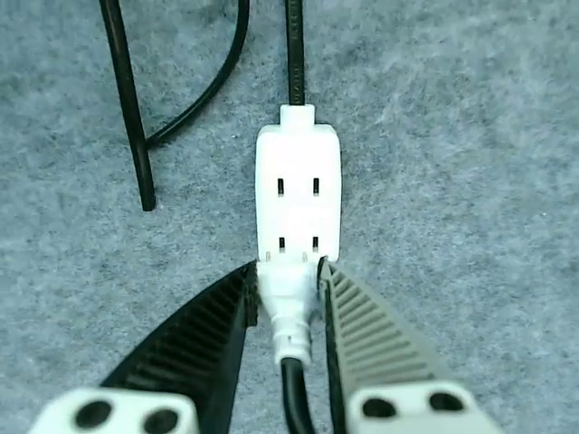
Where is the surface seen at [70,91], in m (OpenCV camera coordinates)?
(-0.076, -0.044, 0.143)

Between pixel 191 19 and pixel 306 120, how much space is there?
49 millimetres

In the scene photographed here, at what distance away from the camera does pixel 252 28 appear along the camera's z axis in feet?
0.437

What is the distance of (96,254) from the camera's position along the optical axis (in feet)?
0.556

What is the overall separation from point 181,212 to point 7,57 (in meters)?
0.078

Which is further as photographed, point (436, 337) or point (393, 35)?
point (436, 337)

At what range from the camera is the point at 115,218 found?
0.162 m

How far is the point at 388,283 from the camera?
6.88 inches

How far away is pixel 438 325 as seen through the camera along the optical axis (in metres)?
0.184

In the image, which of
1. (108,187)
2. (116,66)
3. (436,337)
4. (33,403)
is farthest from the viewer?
(33,403)

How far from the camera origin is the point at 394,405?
0.243ft

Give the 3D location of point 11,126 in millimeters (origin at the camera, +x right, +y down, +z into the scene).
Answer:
(-101, -33, 148)

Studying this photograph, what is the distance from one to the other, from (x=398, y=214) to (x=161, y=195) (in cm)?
9.3

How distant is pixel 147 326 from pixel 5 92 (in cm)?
10.9

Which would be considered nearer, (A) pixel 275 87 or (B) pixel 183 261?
(A) pixel 275 87

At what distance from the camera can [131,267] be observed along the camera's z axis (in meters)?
0.172

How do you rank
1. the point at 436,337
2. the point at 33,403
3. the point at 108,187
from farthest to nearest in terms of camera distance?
the point at 33,403
the point at 436,337
the point at 108,187

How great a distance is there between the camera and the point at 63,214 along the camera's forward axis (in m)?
0.162

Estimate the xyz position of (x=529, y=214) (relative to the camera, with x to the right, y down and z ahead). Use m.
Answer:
(0.094, -0.001, 0.160)

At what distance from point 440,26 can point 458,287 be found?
0.104 metres

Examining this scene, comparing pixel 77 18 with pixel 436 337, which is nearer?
pixel 77 18

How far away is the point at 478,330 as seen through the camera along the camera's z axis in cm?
18.5

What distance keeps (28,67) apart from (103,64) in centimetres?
2.6
